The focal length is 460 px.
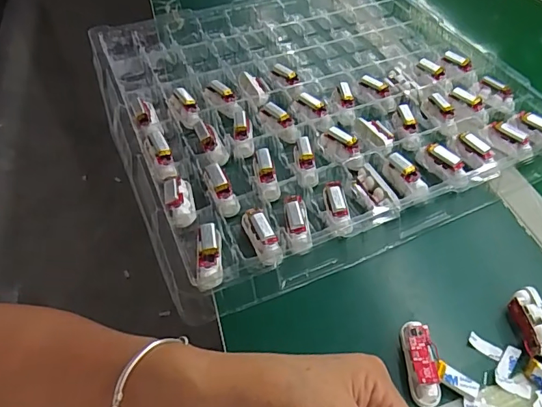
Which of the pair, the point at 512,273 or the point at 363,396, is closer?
the point at 363,396

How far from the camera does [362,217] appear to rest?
41.4 cm

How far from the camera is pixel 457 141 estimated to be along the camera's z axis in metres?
0.482

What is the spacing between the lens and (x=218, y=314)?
15.11 inches

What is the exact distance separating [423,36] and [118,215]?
1234mm

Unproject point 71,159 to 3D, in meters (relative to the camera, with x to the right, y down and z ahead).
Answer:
(-0.711, -0.163, 1.744)

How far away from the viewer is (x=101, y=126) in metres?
1.743

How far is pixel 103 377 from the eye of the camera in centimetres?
27.4

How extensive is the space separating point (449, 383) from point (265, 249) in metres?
0.180

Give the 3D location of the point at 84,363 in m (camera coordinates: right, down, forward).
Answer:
(-0.106, 0.092, 0.281)

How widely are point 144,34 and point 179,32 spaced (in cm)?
5.5

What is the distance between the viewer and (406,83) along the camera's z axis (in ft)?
1.836

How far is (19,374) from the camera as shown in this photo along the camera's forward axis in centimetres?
28.3

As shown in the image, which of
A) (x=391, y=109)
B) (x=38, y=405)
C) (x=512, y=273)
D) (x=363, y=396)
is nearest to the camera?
(x=363, y=396)

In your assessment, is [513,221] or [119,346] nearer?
[119,346]

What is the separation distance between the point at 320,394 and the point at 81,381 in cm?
14.1

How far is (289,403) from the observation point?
220mm

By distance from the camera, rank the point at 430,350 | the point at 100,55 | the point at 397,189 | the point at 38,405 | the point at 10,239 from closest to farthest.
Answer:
1. the point at 38,405
2. the point at 430,350
3. the point at 397,189
4. the point at 100,55
5. the point at 10,239

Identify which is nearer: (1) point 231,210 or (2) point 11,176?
(1) point 231,210

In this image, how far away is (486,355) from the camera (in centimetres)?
34.8

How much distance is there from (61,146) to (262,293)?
1.676 metres

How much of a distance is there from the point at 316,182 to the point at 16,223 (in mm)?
1419

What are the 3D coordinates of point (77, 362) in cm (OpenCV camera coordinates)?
(-11.0, 9.1, 28.2)
